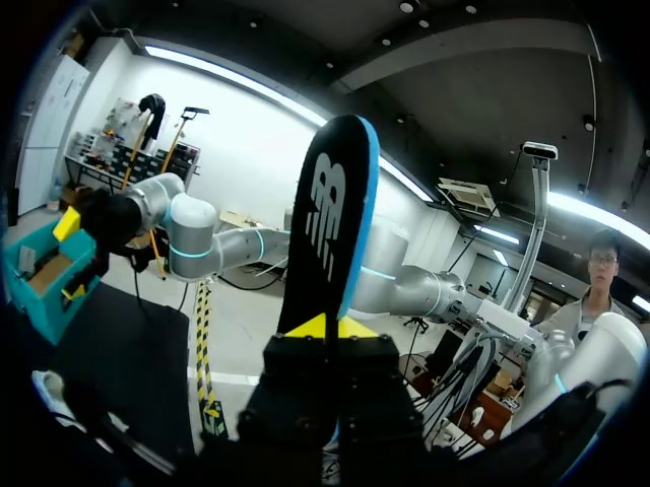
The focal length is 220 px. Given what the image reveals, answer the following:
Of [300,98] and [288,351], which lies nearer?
[288,351]

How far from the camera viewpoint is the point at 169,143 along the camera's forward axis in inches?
84.15

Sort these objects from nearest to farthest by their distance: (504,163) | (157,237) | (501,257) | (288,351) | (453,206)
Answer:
(288,351), (157,237), (504,163), (453,206), (501,257)

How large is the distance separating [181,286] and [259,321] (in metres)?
0.938

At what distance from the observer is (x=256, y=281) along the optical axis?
2902mm

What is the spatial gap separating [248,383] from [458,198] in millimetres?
4729

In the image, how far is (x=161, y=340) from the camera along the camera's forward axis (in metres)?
0.438

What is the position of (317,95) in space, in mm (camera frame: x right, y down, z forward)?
(-180, -2092, 2625)

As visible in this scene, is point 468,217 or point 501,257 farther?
point 501,257

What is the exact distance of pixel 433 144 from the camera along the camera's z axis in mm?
3688

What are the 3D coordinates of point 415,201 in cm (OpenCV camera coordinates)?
(195.6, -85.0, 453.7)

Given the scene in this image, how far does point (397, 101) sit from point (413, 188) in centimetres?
179.6

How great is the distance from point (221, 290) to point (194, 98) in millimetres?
2705

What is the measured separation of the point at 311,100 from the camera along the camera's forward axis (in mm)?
2562

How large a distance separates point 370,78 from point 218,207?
269.8 centimetres

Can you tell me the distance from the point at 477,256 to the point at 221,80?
27.123 feet

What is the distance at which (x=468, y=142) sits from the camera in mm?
2922

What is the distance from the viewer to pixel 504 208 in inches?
136.20

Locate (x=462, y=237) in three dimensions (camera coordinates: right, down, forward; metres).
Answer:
(4.013, -0.027, 5.579)

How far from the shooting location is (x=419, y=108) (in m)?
2.806

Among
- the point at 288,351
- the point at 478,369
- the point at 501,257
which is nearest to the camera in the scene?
the point at 288,351

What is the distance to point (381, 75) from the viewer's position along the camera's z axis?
1.907 meters

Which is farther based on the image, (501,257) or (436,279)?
(501,257)
